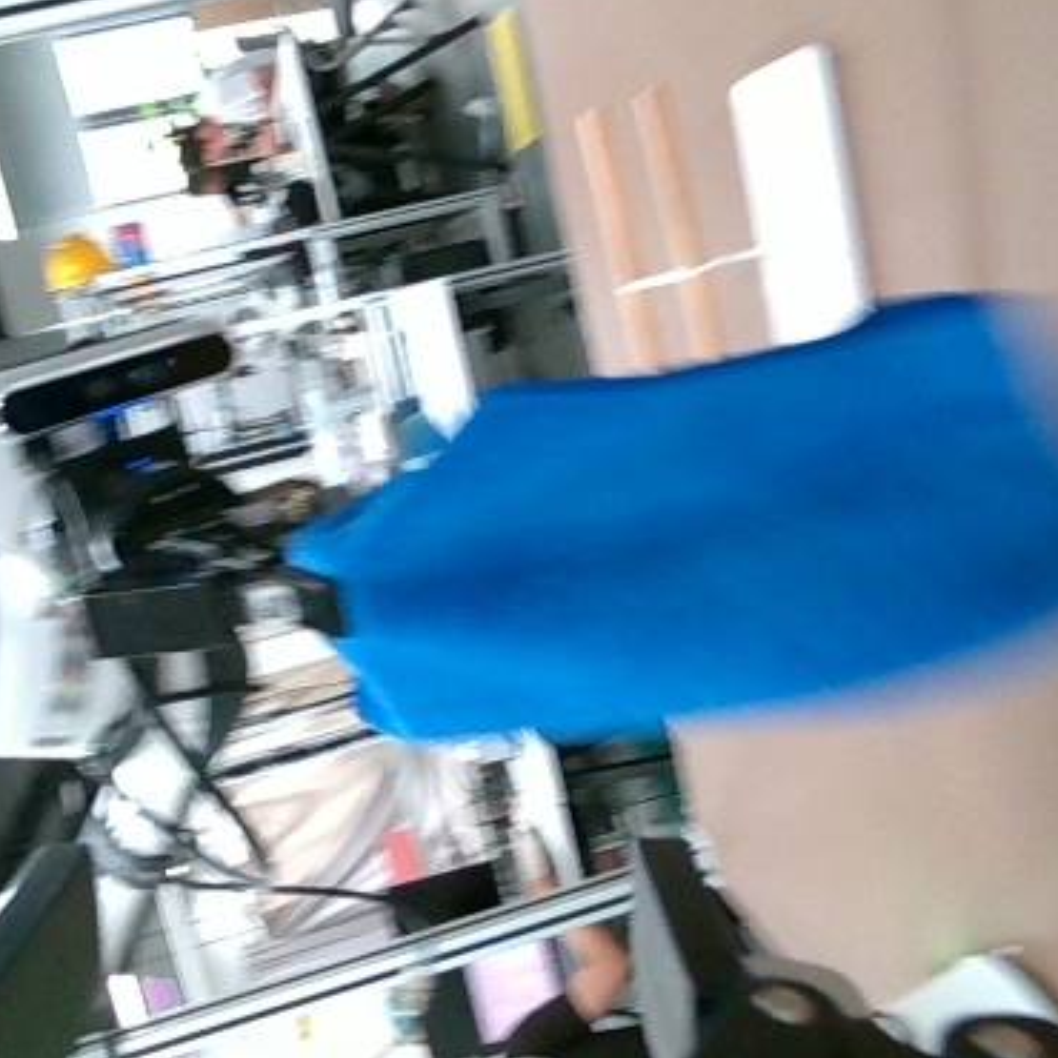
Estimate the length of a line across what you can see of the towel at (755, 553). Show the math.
Physical span ~ 9.3 cm
Edges: (714, 364), (790, 708)
Apparent span = sqrt((790 - 714)**2 + (708 - 364)**2) = 352 px
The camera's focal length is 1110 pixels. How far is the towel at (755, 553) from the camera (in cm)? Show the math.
Depth = focal length * physical span / apparent span = 1110 * 9.3 / 352 = 29.3 cm
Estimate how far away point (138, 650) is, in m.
0.414
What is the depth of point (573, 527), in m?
0.288
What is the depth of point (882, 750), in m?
0.859
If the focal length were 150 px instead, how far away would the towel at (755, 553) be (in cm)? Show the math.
Depth = focal length * physical span / apparent span = 150 * 9.3 / 352 = 4.0 cm
